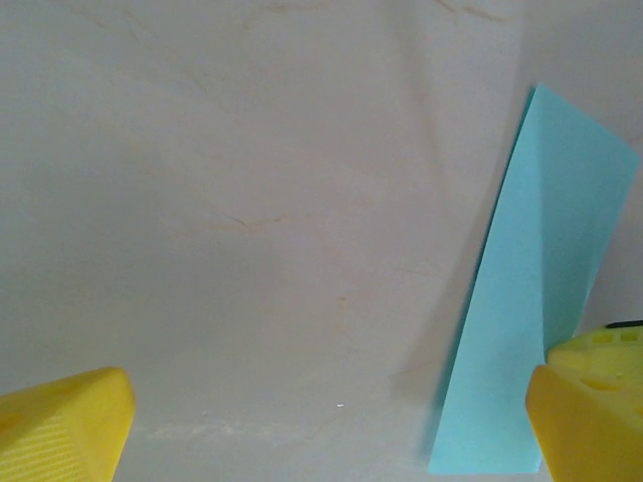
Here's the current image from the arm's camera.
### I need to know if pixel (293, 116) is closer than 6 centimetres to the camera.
no

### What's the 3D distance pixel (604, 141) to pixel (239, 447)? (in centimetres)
25.5 centimetres

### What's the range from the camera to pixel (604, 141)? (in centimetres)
23.2 centimetres

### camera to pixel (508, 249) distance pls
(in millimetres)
203 millimetres

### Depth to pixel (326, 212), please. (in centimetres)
15.1 centimetres

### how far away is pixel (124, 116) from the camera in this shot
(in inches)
4.6 inches

